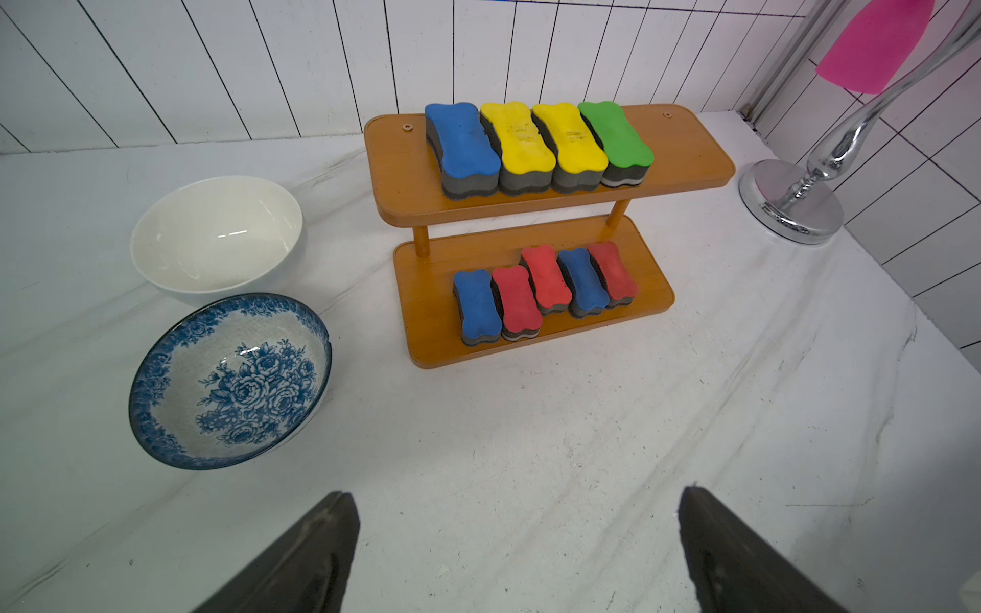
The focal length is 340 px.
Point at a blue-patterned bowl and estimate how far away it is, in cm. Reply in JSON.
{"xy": [228, 379], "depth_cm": 27.0}
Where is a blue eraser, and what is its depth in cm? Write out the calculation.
Position in the image: (464, 141)
Edge pixels: (449, 104), (478, 196)
Apparent span = sqrt((478 - 449)**2 + (196 - 104)**2) = 96 px
Physical span ~ 6.8 cm
Distance from the camera = focal length * physical span / apparent span = 340 * 6.8 / 96 = 24.1 cm
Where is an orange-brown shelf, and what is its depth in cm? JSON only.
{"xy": [685, 154], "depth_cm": 29.0}
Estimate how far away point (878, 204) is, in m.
0.533
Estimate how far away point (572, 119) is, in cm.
25.4
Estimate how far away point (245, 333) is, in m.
0.276
